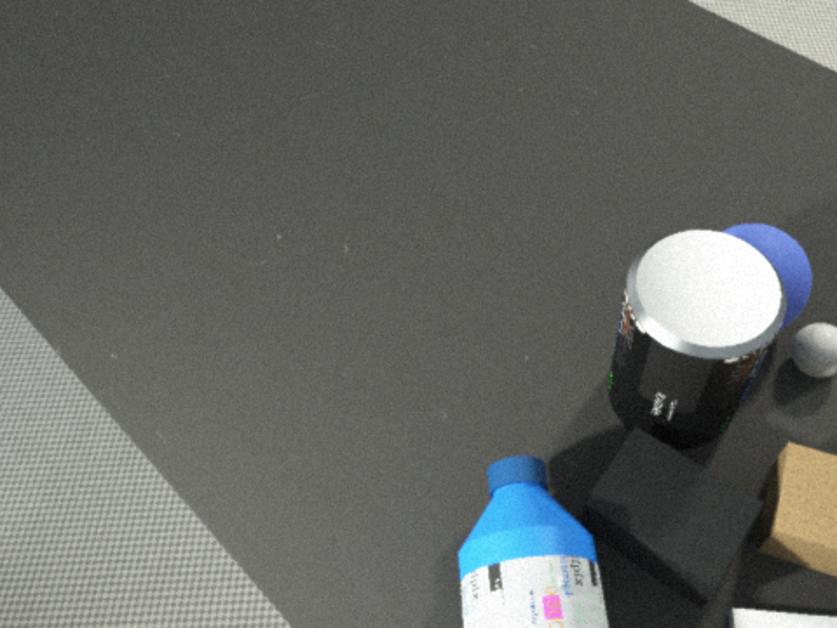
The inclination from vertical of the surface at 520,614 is 78 deg.
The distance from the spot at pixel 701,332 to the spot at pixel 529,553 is 12 cm.
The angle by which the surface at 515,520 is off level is 36 deg.
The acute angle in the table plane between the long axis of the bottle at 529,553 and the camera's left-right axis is 87 deg.
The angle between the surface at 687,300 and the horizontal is 0 deg.
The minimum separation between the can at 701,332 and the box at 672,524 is 1 cm.
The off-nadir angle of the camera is 34 deg.
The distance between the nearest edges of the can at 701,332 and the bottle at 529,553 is 6 cm.
